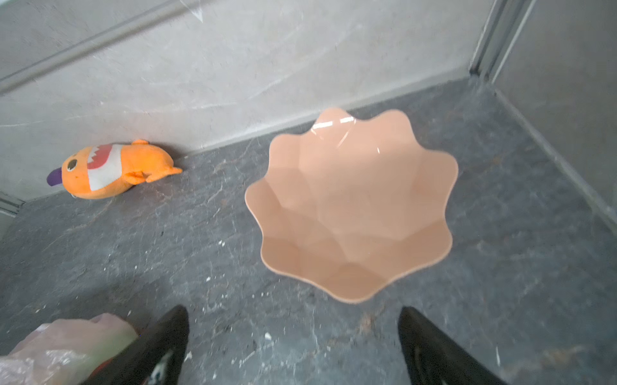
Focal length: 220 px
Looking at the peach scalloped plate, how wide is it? 0.244 metres.
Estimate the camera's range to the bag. 0.238 metres.
